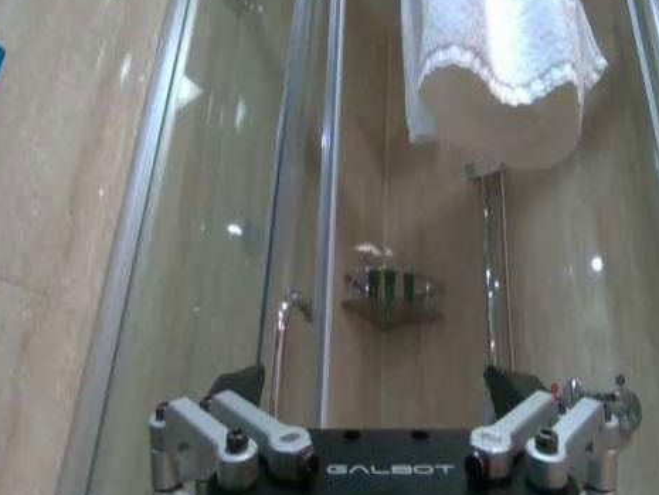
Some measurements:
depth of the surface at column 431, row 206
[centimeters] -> Close to 148.2 cm.
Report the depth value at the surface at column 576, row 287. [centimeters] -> 112.7 cm or so.
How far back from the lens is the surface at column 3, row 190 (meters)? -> I'd say 0.732 m.
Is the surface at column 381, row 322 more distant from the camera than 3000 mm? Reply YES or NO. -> NO
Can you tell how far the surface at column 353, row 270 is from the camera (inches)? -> 55.1 in from the camera.
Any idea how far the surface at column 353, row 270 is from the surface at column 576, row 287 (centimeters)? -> They're about 60.9 cm apart.
